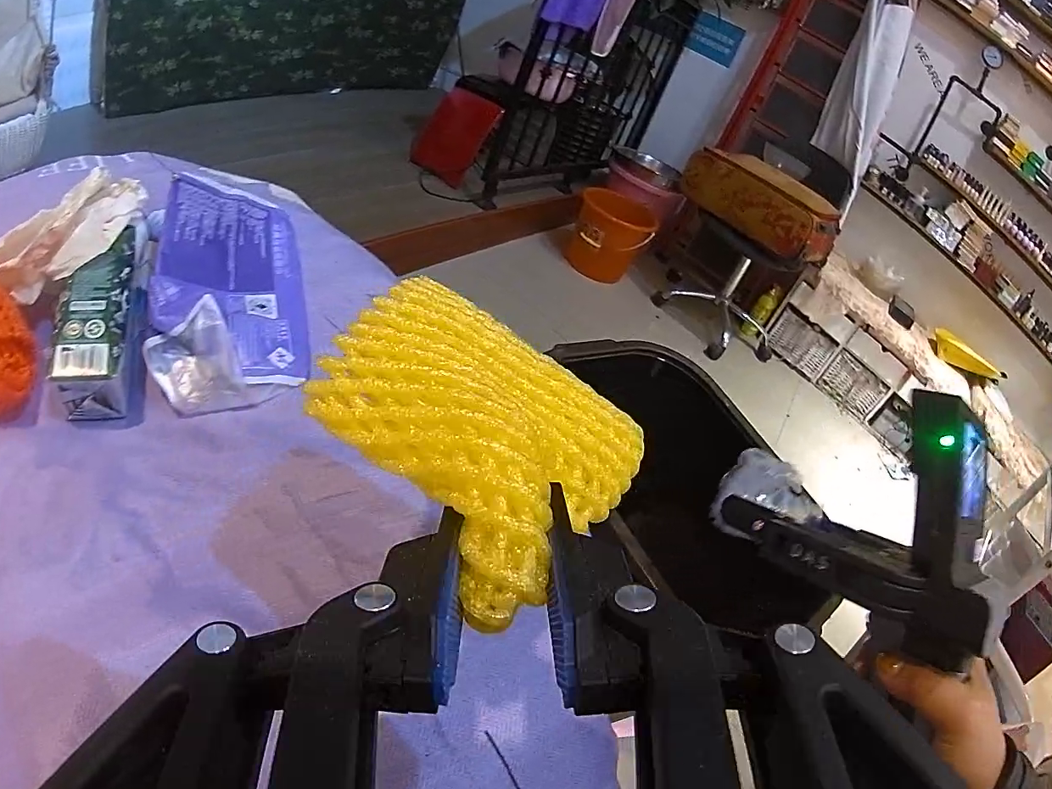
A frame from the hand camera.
Is the orange bucket at (609, 232) too wide to fit in the gripper, which opens to 35 cm?
1. No
2. Yes
=> 1
Toward the green carton at (95, 327): does the orange bucket at (609, 232) go closer to the camera or farther from the camera?
1. farther
2. closer
=> 2
Which horizontal direction must the purple packet itself travel to be centred in the picture?
1. left
2. right
=> 2
To get the black bin at (676, 411) to the purple packet, which way does it have to go in the frame: down or up?
1. up
2. down
=> 1
Is the black bin at (676, 411) to the left or right of the purple packet in the image?
1. right
2. left
=> 1
Express, in the camera's frame, the shift needed to bring the green carton at (95, 327) to the location of the purple packet at (226, 249): left/right, up/down, forward/back.
1. 3.7 cm to the left, 5.4 cm up, 8.0 cm forward
2. 3.7 cm to the right, 5.4 cm up, 8.0 cm forward
3. 3.7 cm to the left, 5.4 cm down, 8.0 cm forward
4. 3.7 cm to the right, 5.4 cm down, 8.0 cm forward
=> 2
Tell me if the black bin at (676, 411) is up or down from the orange bucket at (609, 232) in this photo.
1. up
2. down
=> 2
Suppose the green carton at (95, 327) doesn't move. Would the black bin at (676, 411) have to travel farther from the camera or closer to the camera to reach it?
1. farther
2. closer
=> 2
